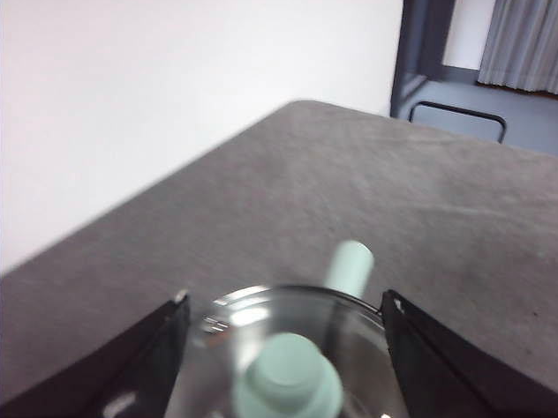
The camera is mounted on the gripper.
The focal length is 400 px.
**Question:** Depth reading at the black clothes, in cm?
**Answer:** I can't tell, because I don't see any black clothes.

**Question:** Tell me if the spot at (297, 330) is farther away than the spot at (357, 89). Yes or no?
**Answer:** no

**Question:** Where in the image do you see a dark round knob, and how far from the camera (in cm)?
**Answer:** I can't spot any dark round knob.

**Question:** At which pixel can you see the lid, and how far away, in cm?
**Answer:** (289, 350), 18.3 cm

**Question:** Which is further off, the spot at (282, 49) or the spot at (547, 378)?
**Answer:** the spot at (282, 49)

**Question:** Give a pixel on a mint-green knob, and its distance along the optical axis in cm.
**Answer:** (288, 384), 17.3 cm

